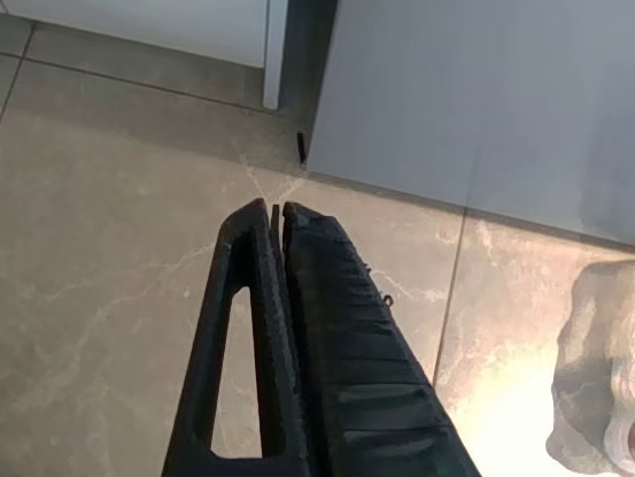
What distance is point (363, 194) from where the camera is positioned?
91.6 cm

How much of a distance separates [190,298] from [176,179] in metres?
0.149

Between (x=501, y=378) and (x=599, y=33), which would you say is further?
(x=501, y=378)

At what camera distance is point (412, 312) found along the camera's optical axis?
887 millimetres

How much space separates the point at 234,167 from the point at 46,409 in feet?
1.212

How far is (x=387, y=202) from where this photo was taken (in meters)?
0.916

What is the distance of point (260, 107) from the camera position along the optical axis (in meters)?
0.935

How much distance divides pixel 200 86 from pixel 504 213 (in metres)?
0.401

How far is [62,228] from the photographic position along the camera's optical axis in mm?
874

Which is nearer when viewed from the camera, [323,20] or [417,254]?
[323,20]

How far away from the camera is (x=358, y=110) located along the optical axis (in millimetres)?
734

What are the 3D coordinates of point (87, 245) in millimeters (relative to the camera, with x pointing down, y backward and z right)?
(8, -873, -282)

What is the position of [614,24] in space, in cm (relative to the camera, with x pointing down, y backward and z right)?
(-14.9, -54.8, 20.5)

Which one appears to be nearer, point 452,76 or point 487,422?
point 452,76

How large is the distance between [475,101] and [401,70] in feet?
0.242

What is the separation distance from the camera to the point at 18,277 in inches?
33.68

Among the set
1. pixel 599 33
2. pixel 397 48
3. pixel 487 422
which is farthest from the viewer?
pixel 487 422

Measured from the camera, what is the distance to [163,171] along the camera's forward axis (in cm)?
90.2

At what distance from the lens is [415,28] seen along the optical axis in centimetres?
59.2

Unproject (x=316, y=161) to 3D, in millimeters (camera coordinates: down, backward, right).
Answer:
(-89, -866, -5)

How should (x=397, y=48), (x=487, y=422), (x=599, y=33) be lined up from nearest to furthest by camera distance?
(x=599, y=33)
(x=397, y=48)
(x=487, y=422)

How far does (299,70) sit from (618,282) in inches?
17.56

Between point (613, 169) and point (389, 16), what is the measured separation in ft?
0.956
